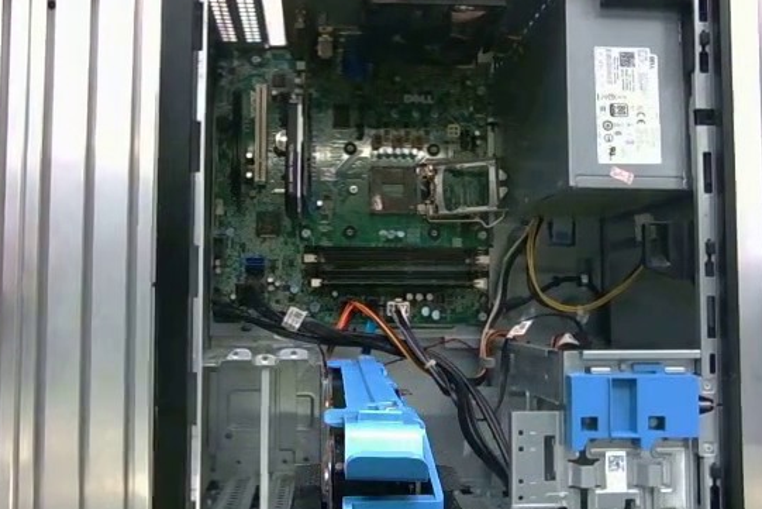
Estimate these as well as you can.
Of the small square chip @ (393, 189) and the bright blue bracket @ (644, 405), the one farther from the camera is the small square chip.
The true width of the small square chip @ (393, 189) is 4.4 centimeters.
